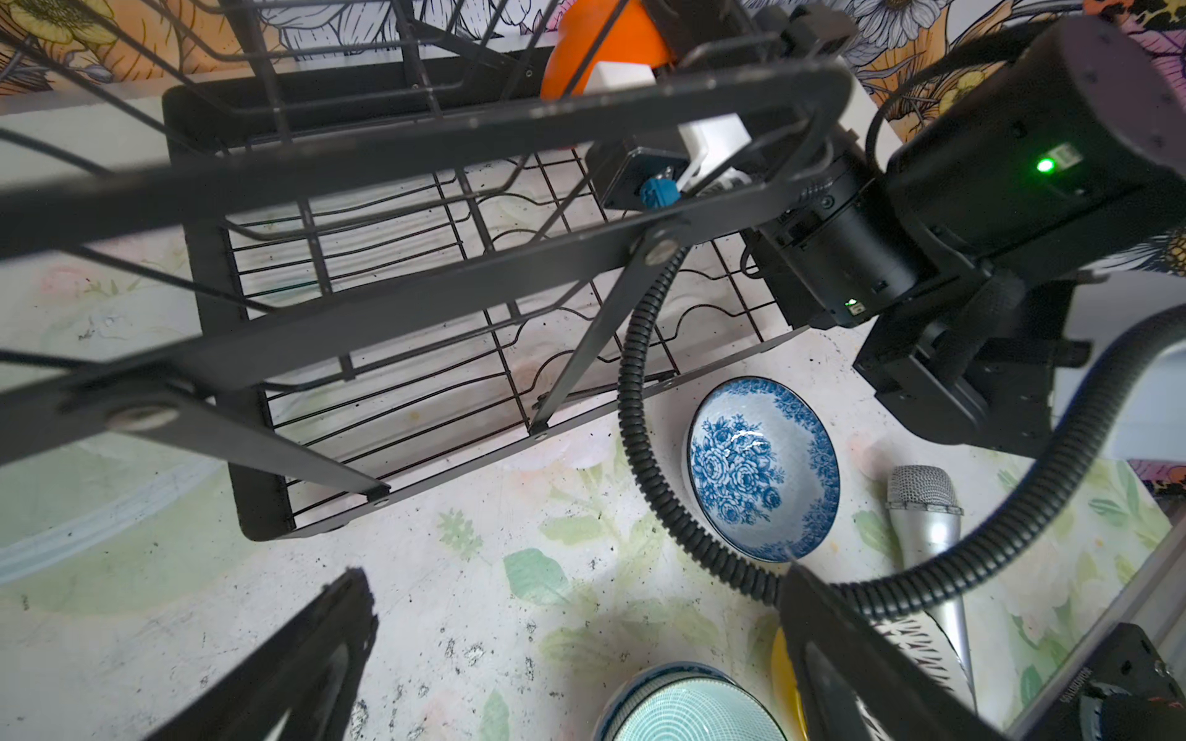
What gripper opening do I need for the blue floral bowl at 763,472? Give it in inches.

About 4.2 inches, judging by the image.

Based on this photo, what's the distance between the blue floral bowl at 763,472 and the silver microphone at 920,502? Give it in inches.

Somewhere around 4.9 inches.

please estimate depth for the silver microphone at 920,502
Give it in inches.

Roughly 13.0 inches from the viewpoint.

